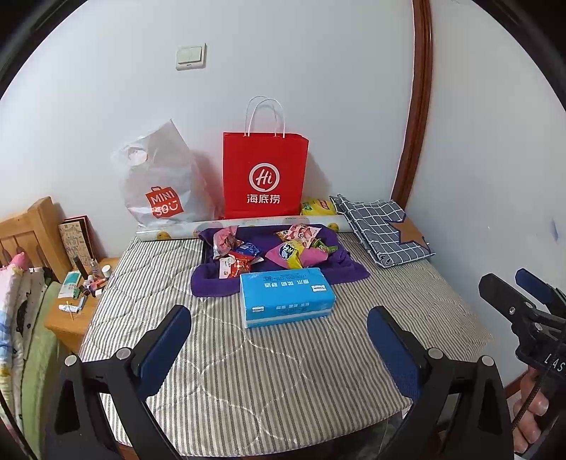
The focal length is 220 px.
Operator: If a torch held at the camera lights two identical objects, which ends up lit more strongly, the blue tissue pack or the paper roll?
Robot: the blue tissue pack
Operator: Splitting the photo down the middle, which half would be safe to throw away if the paper roll is needed, left or right?
Robot: right
Operator: Was the camera aimed too far left to have the paper roll centred?
Robot: no
